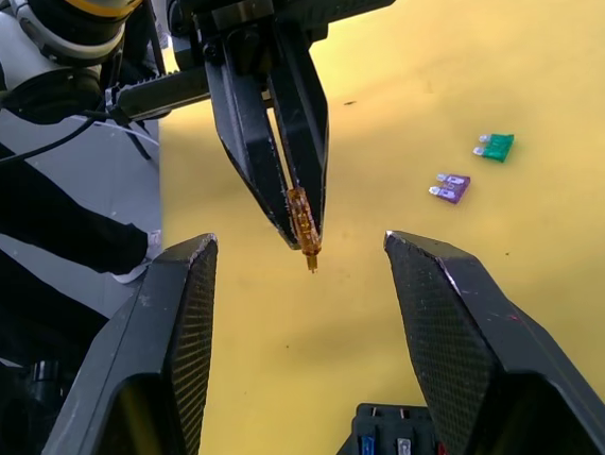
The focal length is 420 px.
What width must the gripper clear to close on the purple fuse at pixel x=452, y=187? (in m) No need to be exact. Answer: Maybe 0.02 metres.
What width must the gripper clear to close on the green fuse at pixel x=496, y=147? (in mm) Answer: About 18 millimetres.
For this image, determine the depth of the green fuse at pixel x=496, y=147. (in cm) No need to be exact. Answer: I'd estimate 25 centimetres.
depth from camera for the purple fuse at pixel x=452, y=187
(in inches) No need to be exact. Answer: It's roughly 10 inches from the lens.
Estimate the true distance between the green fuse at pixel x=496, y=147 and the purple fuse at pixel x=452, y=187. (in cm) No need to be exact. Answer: I get 4 centimetres.
